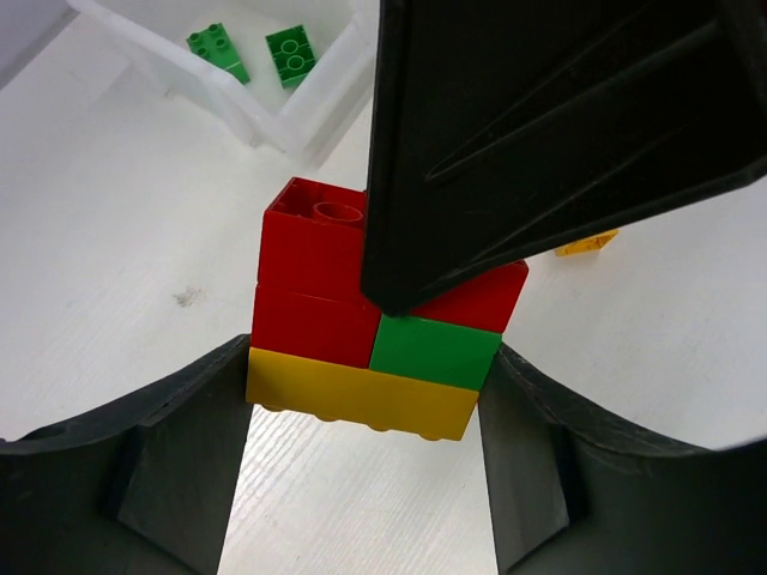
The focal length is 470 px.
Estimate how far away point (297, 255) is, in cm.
11.4
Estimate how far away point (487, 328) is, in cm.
11.9
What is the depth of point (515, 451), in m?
0.10
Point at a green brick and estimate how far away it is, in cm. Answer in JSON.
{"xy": [416, 347], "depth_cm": 12.1}
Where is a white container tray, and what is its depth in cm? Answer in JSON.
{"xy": [342, 66], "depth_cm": 33.0}
